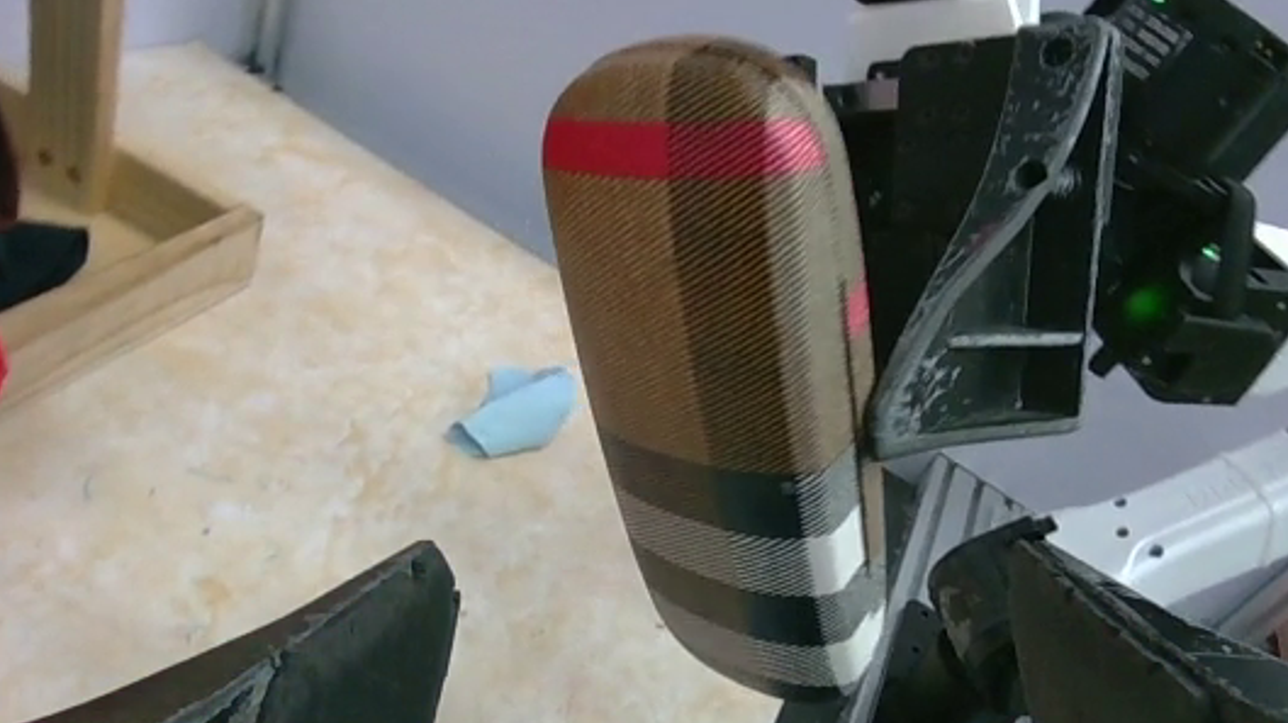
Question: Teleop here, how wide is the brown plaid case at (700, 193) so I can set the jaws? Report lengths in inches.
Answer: About 2.5 inches across.

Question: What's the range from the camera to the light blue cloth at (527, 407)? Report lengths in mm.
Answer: Its depth is about 615 millimetres.

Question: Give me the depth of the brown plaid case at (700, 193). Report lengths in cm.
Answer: About 16.6 centimetres from the camera.

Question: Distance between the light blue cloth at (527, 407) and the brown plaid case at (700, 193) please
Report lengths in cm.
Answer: Best guess: 46.7 centimetres.

